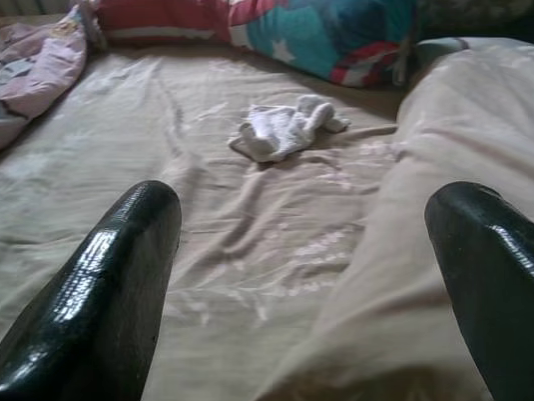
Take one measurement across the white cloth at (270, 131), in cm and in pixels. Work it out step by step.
Physical span ≈ 17.2 cm
Edges: (234, 149), (329, 103)
Span in the image = √((329 - 234)² + (149 - 103)²) = 106 px
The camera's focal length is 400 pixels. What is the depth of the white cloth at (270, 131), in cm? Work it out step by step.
Depth = focal length · physical span / span in the image = 400 · 17.2 / 106 = 64.9 cm
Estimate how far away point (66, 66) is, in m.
0.862
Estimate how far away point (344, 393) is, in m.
0.254
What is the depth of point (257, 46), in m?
0.847
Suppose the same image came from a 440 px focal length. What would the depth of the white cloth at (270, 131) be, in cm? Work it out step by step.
Depth = focal length · physical span / span in the image = 440 · 17.2 / 106 = 71.4 cm
